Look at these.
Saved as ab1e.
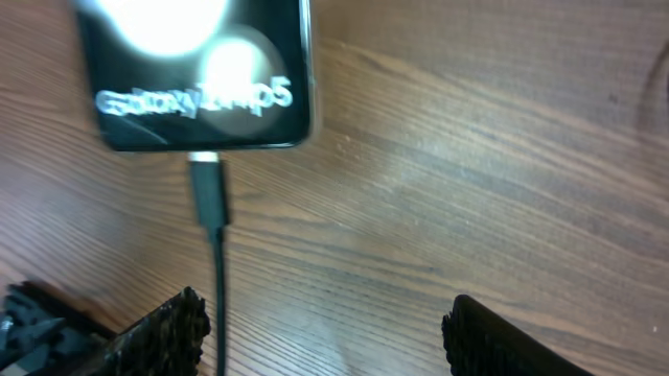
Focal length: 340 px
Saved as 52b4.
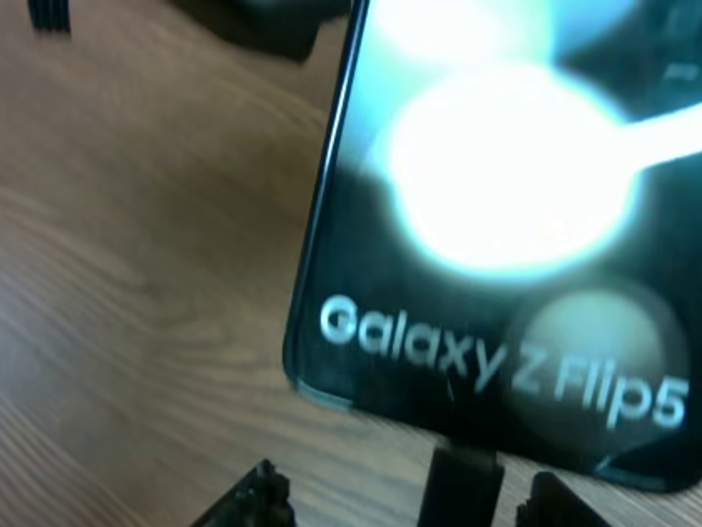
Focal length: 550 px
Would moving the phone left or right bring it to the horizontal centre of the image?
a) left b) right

a) left

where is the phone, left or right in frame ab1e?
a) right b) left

b) left

